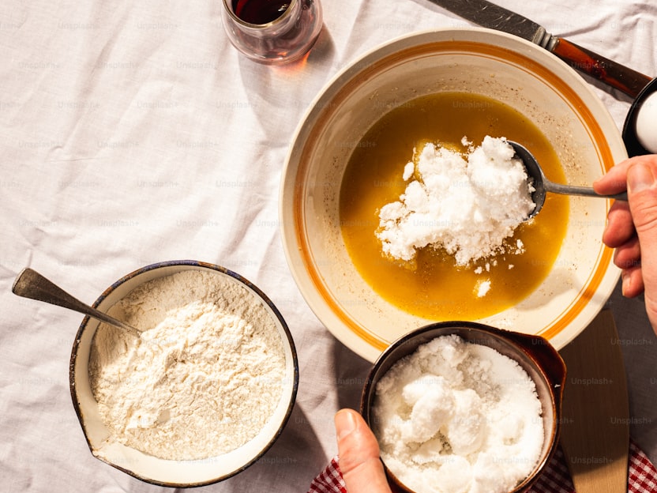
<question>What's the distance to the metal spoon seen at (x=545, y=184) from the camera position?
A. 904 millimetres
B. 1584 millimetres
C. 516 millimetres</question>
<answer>C.</answer>
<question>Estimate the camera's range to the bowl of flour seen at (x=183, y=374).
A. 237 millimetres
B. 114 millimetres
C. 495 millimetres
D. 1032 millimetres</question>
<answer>C.</answer>
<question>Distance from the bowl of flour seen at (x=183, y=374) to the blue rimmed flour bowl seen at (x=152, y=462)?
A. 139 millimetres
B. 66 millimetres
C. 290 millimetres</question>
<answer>B.</answer>
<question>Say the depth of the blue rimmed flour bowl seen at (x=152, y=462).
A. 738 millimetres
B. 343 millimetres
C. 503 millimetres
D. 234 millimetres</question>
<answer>C.</answer>
